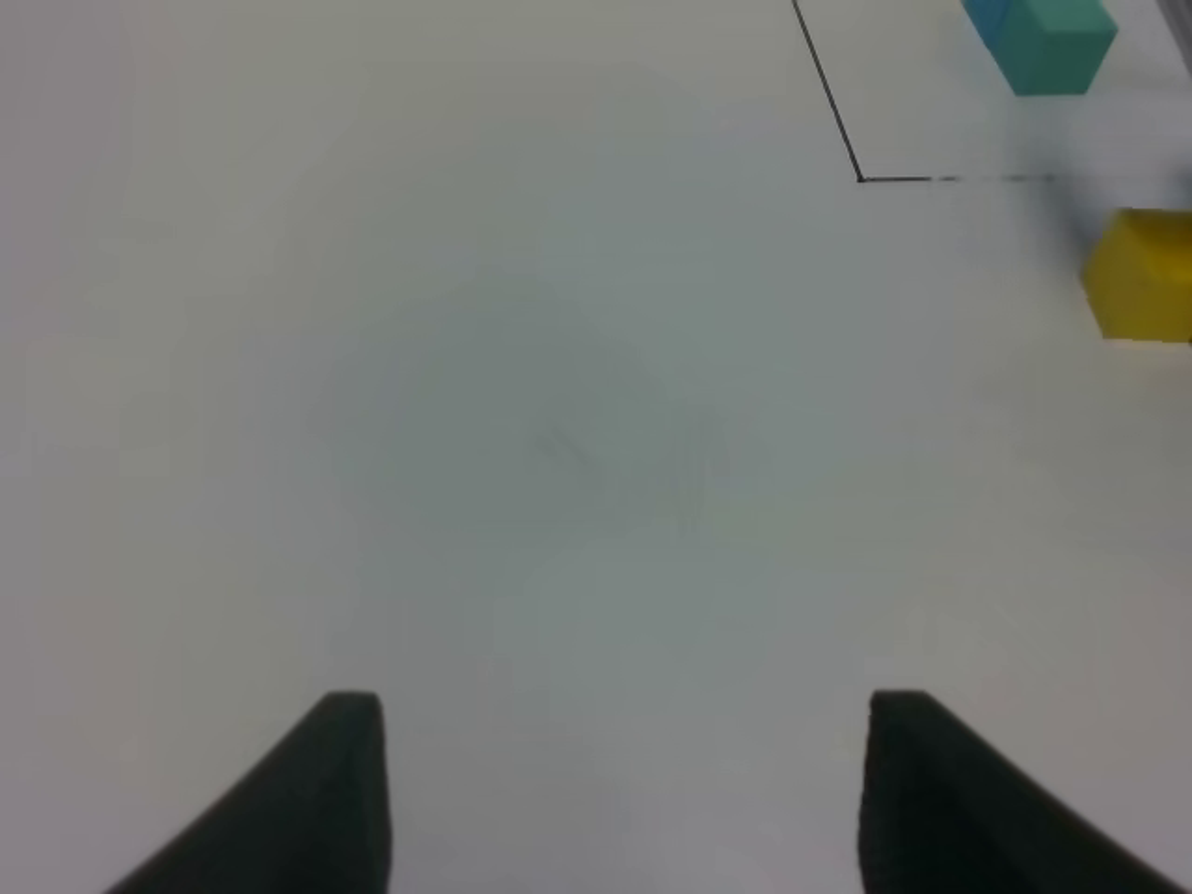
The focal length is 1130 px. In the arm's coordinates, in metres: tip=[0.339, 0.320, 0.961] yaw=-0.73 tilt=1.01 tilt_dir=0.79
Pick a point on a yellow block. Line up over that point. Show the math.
Yellow block: at (1137, 278)
Spot straight below the gripper: below the image
Error right in the image ≈ 0.237 m
Error up in the image ≈ 0.282 m
Image right, in the arm's axes = (cos(yaw), sin(yaw)) = (cos(-0.73), sin(-0.73)) = (0.745, -0.667)
Image up, in the arm's axes = (-sin(yaw), cos(yaw)) = (0.667, 0.745)
Move = error right * image right + error up * image up = 0.237 * (0.745, -0.667) + 0.282 * (0.667, 0.745) = (0.365, 0.052) m
Goal = tip + move = (0.339, 0.320) + (0.365, 0.052) = (0.704, 0.372) m
Length of the move = sqrt(0.365^2 + 0.052^2) = 0.369 m
Already lined up (within 0.02 m)? 0.369 >= 0.02, so no
